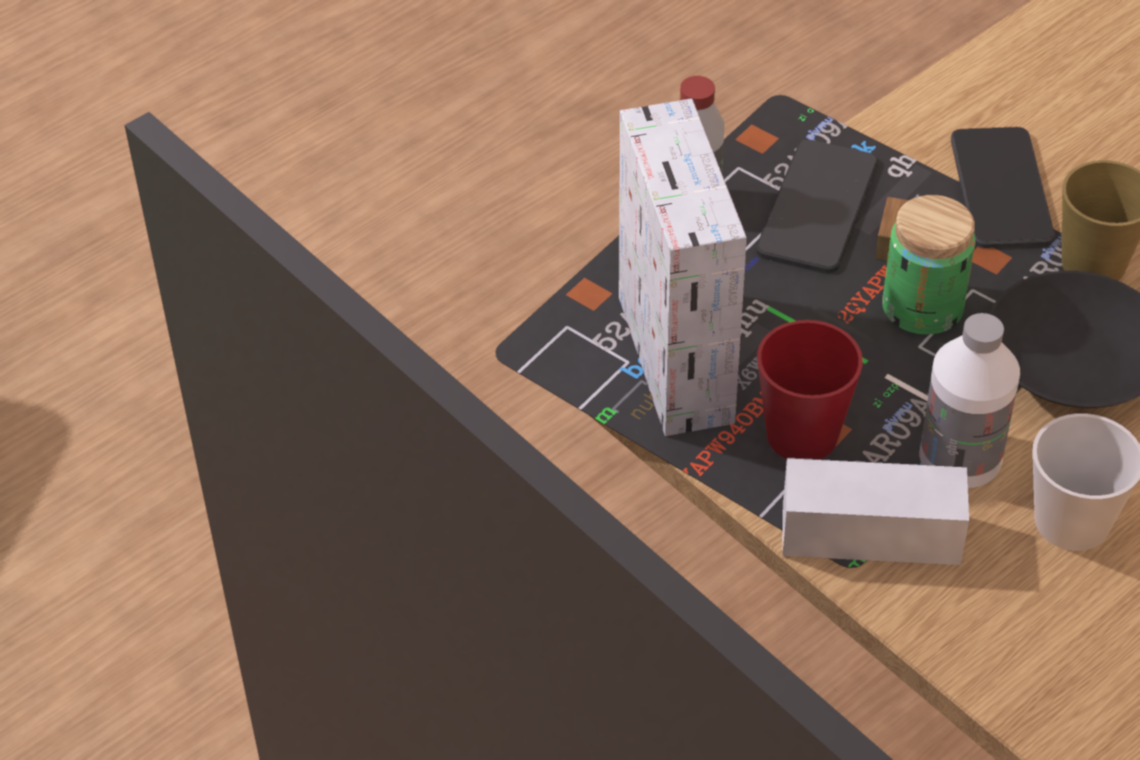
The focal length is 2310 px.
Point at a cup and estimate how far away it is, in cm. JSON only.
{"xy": [1082, 469], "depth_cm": 184.6}
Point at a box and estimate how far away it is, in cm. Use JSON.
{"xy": [679, 265], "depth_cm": 175.9}
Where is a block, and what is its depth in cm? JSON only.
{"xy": [875, 512], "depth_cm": 178.2}
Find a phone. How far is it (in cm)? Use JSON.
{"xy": [1002, 187], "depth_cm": 208.8}
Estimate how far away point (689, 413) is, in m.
1.894
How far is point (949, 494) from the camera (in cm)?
179.2
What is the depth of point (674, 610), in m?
1.266
